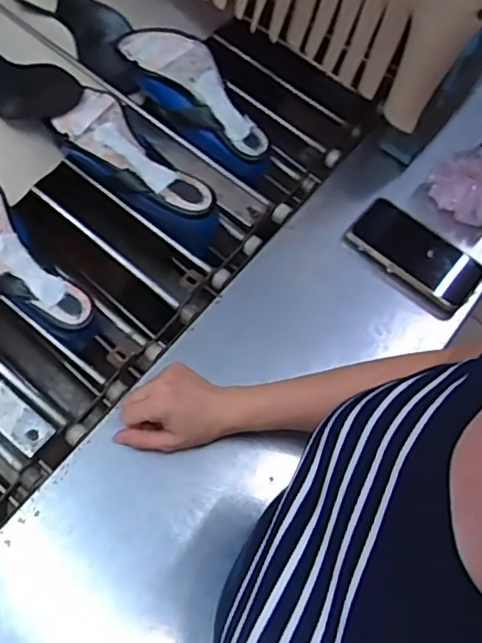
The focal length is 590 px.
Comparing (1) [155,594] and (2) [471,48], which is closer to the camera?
(1) [155,594]

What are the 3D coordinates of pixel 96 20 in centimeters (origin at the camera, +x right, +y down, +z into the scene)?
(-20.9, -43.0, 86.4)

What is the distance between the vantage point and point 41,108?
2.496 feet

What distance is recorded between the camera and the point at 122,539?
55.7cm

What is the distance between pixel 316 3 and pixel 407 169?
0.242 m

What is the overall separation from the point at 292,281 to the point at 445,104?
0.282m

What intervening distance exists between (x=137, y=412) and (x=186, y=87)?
17.81 inches

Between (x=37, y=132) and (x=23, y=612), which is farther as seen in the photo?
(x=37, y=132)

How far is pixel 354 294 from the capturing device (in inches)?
29.00

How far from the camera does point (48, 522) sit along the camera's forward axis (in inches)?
21.58

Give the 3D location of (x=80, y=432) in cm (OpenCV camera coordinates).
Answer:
(-17.6, 12.1, 62.8)

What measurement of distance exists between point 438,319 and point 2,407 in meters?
0.515

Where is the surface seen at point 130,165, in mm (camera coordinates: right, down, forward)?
(-135, -188, 720)

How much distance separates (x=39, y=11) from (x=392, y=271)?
2.101ft

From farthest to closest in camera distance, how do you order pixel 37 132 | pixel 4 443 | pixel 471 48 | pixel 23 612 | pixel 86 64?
1. pixel 86 64
2. pixel 37 132
3. pixel 471 48
4. pixel 4 443
5. pixel 23 612

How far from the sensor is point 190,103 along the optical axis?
79.8cm

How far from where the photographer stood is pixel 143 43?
78.9cm

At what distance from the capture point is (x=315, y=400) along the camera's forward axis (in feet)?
1.887

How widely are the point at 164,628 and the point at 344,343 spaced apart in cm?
36.6

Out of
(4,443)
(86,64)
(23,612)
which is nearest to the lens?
(23,612)

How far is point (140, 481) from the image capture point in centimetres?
58.6

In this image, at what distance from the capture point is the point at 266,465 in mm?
611

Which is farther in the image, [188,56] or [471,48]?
[188,56]
